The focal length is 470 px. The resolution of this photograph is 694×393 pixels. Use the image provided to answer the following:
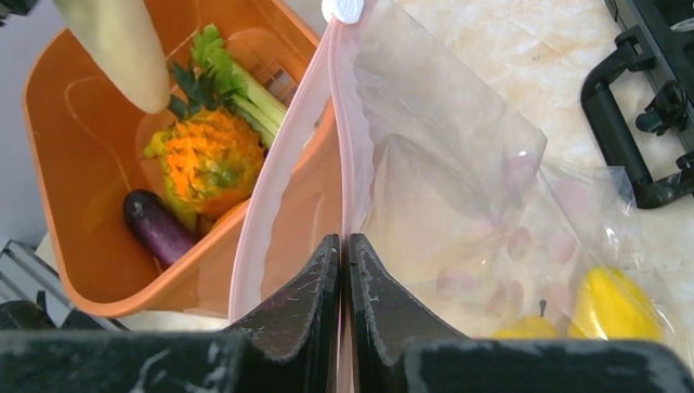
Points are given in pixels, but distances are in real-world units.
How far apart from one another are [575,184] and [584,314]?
11.4 centimetres

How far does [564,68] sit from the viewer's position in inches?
17.44

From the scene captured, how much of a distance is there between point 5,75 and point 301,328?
28.68 inches

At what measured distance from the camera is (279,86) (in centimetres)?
56.4

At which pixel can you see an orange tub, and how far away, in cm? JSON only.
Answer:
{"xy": [70, 132], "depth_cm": 51.3}

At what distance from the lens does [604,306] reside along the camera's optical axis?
326 millimetres

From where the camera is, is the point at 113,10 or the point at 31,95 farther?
the point at 31,95

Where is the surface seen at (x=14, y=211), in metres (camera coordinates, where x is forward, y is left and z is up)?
(0.688, 0.485, -0.022)

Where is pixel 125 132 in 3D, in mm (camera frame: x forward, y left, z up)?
(588, 278, 80)

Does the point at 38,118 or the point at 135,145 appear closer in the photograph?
the point at 38,118

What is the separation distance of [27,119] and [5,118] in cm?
22.4

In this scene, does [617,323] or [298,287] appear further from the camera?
[617,323]

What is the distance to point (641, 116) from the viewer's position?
368 mm

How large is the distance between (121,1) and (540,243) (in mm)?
372

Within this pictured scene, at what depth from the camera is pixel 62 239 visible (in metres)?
0.385

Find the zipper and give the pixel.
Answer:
[284, 136]

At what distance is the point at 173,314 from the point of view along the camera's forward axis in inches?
20.43

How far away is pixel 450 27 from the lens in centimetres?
51.8

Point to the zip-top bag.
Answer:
(440,165)

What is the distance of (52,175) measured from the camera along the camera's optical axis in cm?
43.9
